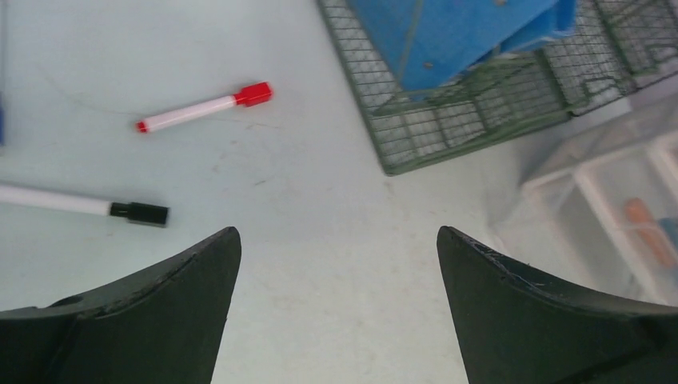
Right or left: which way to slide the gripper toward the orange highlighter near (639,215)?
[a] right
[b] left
a
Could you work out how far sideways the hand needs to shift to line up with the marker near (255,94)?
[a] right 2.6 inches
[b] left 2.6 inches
b
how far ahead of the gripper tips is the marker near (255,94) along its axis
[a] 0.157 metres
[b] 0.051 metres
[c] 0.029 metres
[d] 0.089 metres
a
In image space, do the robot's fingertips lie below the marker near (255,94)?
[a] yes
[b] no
a
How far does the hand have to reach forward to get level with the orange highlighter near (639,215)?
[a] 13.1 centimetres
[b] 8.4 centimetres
a
